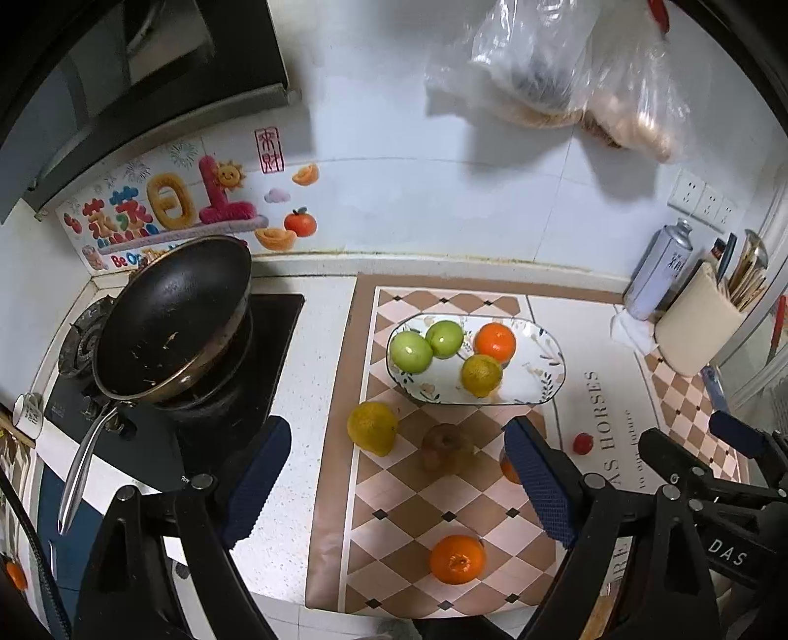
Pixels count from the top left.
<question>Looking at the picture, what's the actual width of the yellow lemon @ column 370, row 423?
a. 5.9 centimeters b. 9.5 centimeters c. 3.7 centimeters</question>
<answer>a. 5.9 centimeters</answer>
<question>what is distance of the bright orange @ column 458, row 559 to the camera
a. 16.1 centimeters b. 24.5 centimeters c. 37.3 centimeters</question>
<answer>b. 24.5 centimeters</answer>
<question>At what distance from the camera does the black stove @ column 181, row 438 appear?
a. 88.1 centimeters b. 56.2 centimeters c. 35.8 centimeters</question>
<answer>c. 35.8 centimeters</answer>
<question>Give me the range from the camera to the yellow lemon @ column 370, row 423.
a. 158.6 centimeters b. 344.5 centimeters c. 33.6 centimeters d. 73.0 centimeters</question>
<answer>c. 33.6 centimeters</answer>
